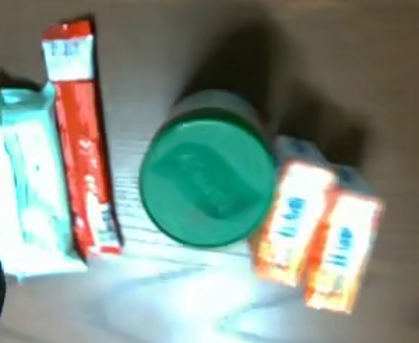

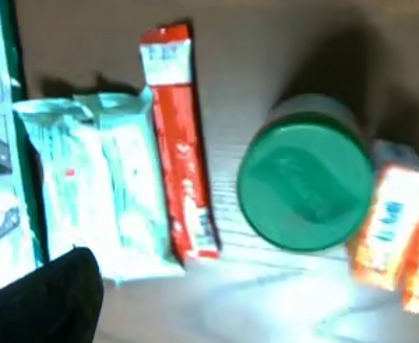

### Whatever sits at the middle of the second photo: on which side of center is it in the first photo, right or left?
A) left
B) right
A)

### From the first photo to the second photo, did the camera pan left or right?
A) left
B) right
A)

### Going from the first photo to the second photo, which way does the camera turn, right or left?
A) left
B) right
A)

